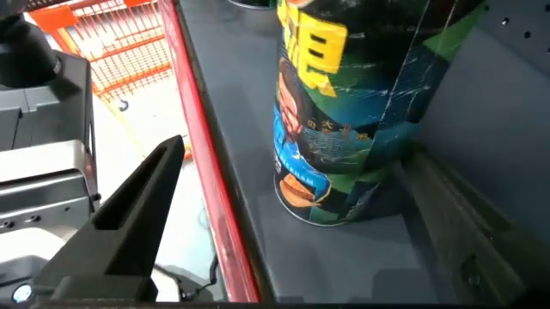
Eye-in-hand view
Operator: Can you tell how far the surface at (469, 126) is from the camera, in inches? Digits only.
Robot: 9.7
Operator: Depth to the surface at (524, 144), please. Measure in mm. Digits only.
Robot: 233
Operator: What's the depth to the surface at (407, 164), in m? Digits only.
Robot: 0.121
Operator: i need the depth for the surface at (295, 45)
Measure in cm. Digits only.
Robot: 10.0
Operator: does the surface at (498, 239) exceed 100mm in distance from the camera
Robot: Nope
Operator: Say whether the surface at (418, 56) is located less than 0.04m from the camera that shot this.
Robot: Nope
